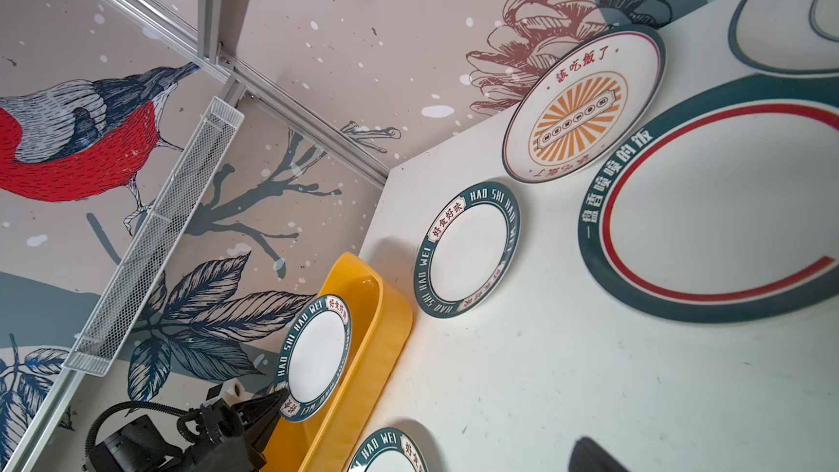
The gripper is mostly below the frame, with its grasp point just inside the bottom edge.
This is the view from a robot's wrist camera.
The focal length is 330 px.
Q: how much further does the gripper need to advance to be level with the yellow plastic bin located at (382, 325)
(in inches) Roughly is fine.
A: The yellow plastic bin located at (382, 325): 11 inches.
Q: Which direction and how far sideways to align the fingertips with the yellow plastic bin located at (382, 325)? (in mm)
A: Maybe 29 millimetres left.
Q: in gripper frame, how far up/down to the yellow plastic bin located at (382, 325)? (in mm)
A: You'd move 163 millimetres down.
